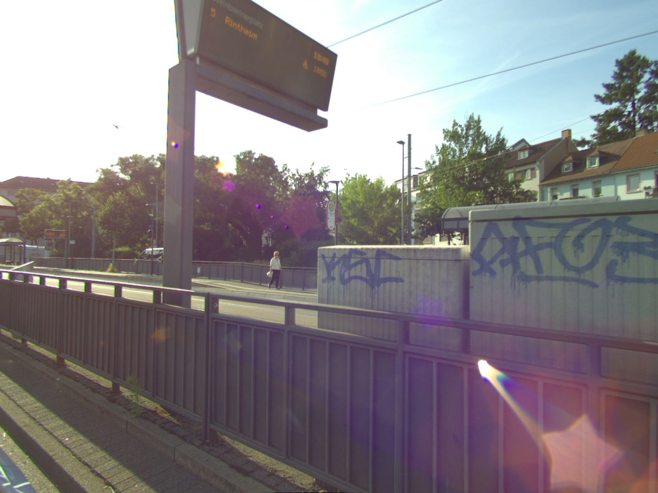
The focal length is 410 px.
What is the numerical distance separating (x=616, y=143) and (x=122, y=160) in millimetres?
55220

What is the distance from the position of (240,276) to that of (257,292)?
17.8 feet

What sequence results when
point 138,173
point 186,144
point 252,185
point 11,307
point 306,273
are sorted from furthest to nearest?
1. point 138,173
2. point 252,185
3. point 306,273
4. point 11,307
5. point 186,144

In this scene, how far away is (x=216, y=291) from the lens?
17261 mm

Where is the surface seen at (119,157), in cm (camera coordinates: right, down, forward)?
(-2458, -1011, 4715)

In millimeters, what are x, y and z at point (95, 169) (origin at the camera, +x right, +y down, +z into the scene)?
(-26371, -8385, 45252)

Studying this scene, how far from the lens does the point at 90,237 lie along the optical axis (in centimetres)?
5869

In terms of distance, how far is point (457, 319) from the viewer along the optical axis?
10520 mm

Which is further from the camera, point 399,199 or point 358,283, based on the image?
point 399,199

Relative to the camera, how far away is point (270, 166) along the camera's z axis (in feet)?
121

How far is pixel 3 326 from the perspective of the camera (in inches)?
231

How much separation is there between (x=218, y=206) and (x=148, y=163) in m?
16.2

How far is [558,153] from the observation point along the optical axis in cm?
4970

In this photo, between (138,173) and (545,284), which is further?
(138,173)

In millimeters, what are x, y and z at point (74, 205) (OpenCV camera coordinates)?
(-37607, -5852, 59146)

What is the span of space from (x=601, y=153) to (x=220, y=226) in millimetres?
39505

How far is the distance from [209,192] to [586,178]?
3822 centimetres

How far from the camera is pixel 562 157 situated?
49902mm

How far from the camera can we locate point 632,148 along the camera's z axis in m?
42.1

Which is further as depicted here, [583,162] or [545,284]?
[583,162]

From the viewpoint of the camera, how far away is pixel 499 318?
10114 mm

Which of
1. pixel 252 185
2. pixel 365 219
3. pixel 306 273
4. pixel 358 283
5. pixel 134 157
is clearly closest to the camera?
pixel 358 283

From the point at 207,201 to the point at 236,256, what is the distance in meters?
6.08
